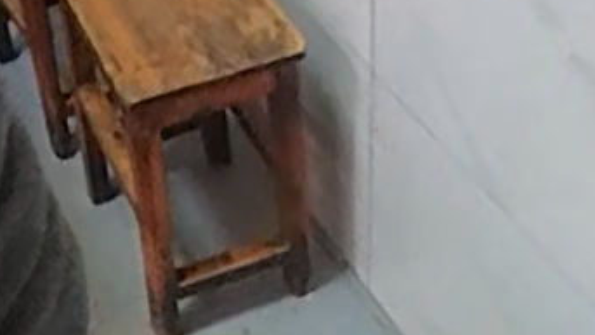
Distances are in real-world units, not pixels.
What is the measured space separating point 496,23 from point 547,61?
8.6 cm

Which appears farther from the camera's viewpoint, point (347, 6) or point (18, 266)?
point (347, 6)

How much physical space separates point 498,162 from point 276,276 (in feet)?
1.893

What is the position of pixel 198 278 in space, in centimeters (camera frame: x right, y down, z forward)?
(-13.8, 15.6, 158.3)

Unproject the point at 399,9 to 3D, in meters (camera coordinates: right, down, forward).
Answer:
(0.117, -0.182, 1.328)

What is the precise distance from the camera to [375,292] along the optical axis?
1656 mm

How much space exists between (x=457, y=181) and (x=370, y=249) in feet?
1.068

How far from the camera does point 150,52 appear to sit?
4.592ft

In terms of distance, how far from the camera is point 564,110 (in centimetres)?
109.1

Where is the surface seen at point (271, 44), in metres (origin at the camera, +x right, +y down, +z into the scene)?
(-0.033, -0.152, 1.409)

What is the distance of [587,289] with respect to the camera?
1.163 meters

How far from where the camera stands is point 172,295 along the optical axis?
62.12 inches

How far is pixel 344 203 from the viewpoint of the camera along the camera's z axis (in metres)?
1.649

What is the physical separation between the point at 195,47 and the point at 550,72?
18.54 inches

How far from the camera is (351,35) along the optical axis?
1451 millimetres

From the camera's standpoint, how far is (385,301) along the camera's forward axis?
1.622m

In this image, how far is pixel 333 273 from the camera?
67.74 inches

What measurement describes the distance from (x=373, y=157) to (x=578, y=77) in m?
0.488

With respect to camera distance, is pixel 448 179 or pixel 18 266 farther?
pixel 448 179

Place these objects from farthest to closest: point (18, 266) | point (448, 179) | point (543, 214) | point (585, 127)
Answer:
point (448, 179) → point (543, 214) → point (585, 127) → point (18, 266)

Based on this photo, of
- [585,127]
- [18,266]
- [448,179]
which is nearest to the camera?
[18,266]

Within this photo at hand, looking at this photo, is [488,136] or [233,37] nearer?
[488,136]

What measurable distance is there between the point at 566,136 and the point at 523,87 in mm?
72
